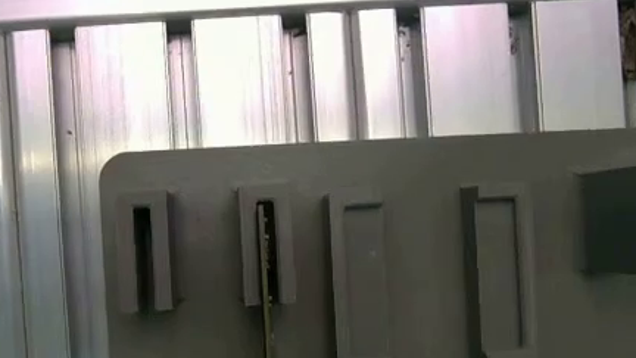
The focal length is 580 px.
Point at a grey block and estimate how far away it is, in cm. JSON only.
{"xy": [496, 209], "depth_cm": 18.6}
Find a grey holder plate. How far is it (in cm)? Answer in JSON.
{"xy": [601, 354], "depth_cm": 19.6}
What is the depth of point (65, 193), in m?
0.200
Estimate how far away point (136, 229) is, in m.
0.173
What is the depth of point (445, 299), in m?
0.193
